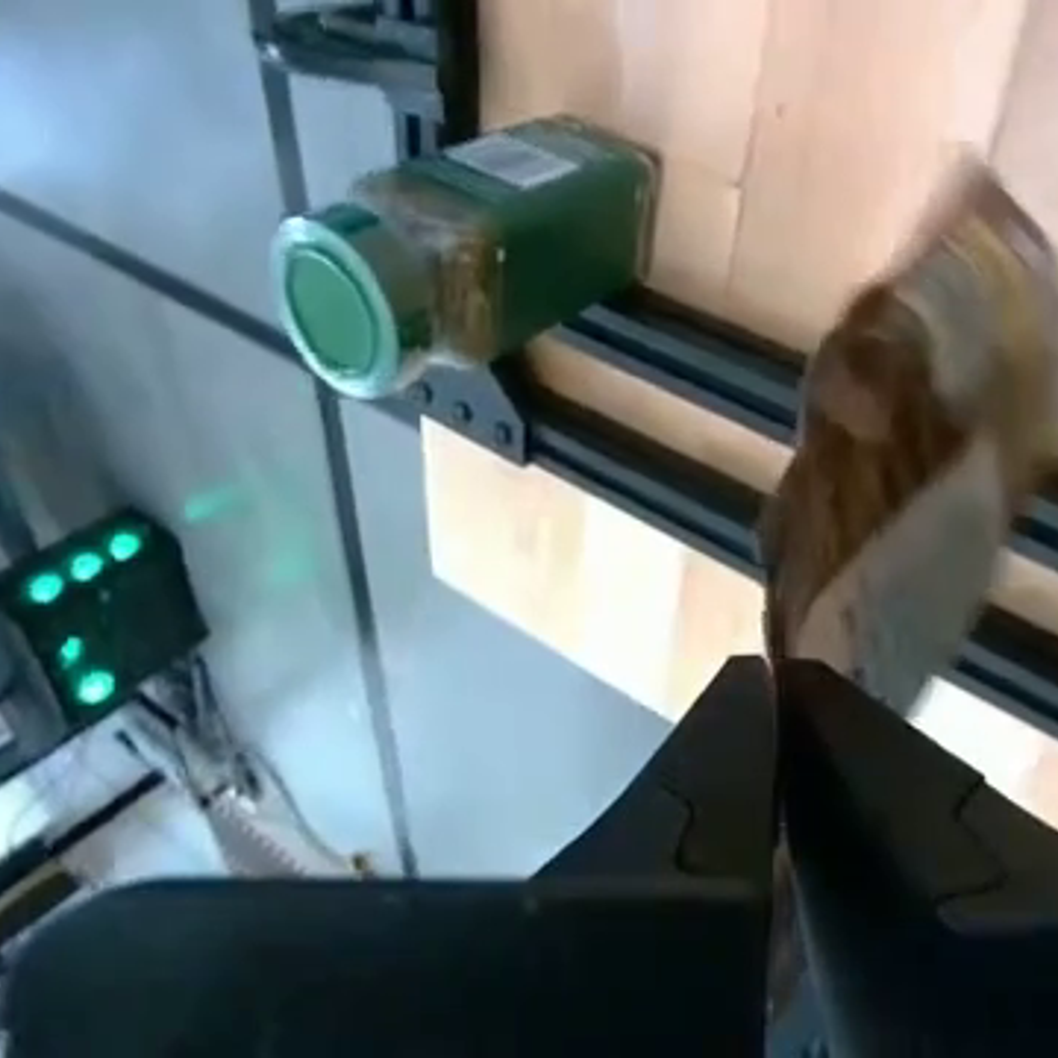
> Disregarding distance from the camera, which is smaller: the green-lidded spice jar or the lid?
The lid
> Camera directions only: what left/right, up/down and forward/back move takes the lid at 339,260 to the green-lidded spice jar at 483,239? (in centimeters)
Right: 3.0 cm, then up: 0.9 cm, then forward: 1.4 cm
